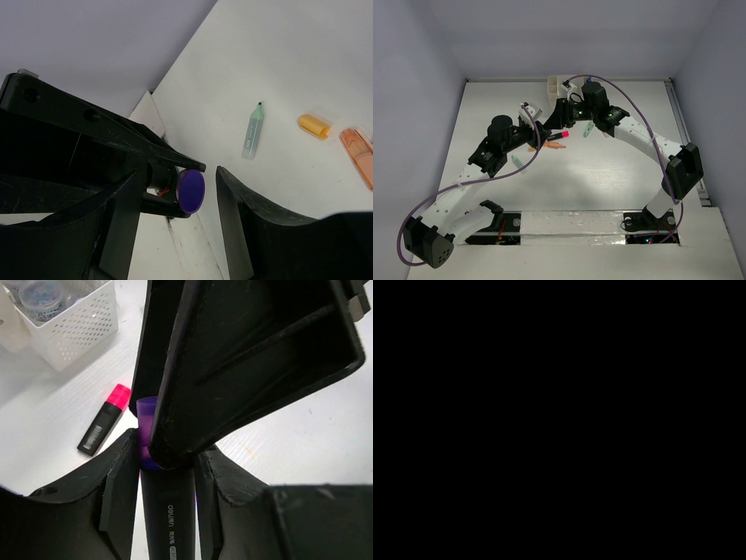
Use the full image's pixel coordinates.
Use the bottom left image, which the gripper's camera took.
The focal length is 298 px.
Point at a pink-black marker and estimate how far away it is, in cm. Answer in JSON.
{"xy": [105, 420], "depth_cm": 39.0}
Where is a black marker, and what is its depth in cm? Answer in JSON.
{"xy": [170, 528], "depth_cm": 14.4}
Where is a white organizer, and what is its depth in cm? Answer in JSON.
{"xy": [78, 330], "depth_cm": 39.2}
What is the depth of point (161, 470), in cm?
13.2
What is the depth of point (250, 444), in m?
0.413
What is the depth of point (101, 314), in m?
0.407
